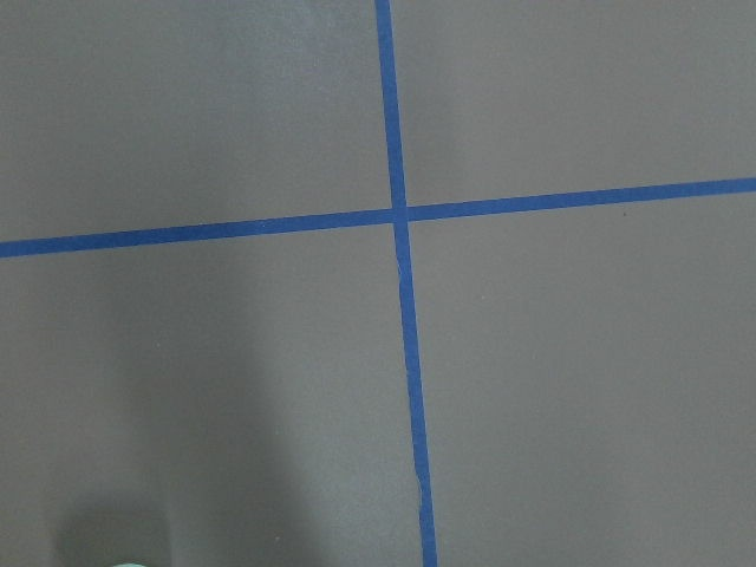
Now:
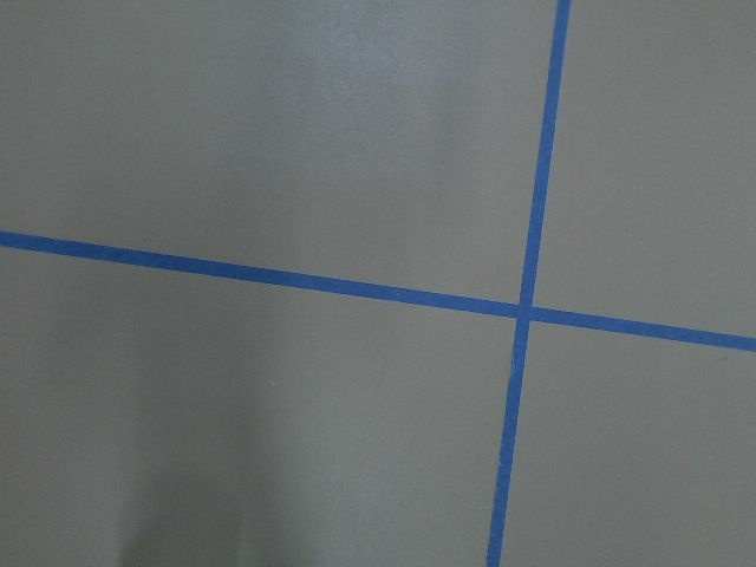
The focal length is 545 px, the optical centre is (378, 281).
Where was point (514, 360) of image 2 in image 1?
[400, 266]
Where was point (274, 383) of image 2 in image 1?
[160, 343]
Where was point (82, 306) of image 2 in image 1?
out of view
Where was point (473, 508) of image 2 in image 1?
[390, 420]
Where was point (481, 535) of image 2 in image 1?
[404, 444]
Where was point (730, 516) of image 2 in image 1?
[659, 373]
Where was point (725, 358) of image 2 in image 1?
[624, 214]
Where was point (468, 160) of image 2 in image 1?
[304, 68]
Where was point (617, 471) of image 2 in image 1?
[531, 353]
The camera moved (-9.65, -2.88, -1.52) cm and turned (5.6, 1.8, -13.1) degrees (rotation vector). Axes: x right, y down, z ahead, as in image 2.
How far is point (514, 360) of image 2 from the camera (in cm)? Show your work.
Match in image 1: (400, 266)
Lens distortion: small
Corrected for the turn = (400, 266) rotated by (-5.6, -1.8, 13.1) degrees = (380, 322)
Shift in x = 380 - 514 = -134 px
Pixels from centre = 380 - 378 = 2 px
Depth = (focal length * move right - pixels from centre * move ahead) / shift = (545 * (-9.65) - 2 * (-1.52)) / (-134) = (-5259.25 - (-3.04)) / (-134) = -5256.21 / (-134) = 39.2 cm
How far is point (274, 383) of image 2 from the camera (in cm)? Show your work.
Match in image 1: (160, 343)
Lens distortion: small
Corrected for the turn = (160, 343) rotated by (-5.6, -1.8, 13.1) degrees = (123, 344)
Shift in x = 123 - 274 = -151 px
Pixels from centre = 123 - 378 = -255 px
Depth = (focal length * move right - pixels from centre * move ahead) / shift = (545 * (-9.65) - (-255) * (-1.52)) / (-151) = (-5259.25 - 387.6) / (-151) = -5646.85 / (-151) = 37.4 cm
